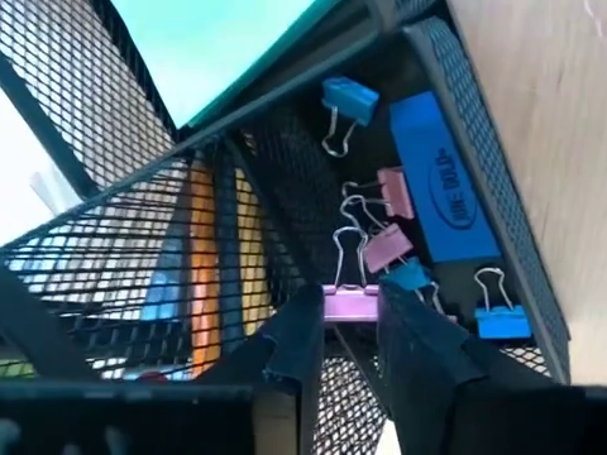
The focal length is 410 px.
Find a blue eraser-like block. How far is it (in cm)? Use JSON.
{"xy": [440, 196], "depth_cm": 11.9}
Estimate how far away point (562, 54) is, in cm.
9.9
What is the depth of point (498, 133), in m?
0.11
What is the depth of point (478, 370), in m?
0.06
